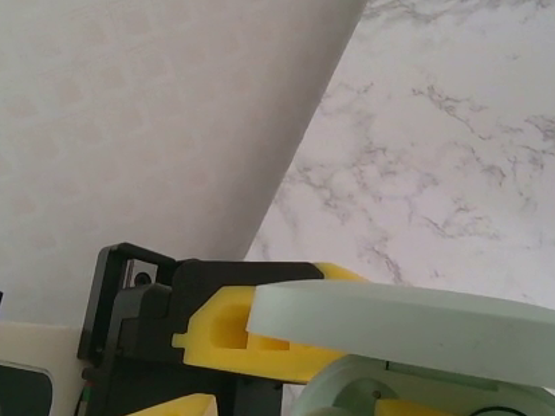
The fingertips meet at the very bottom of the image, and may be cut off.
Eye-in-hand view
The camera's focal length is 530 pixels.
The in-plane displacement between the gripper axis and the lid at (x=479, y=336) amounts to 2cm right and 3cm up.
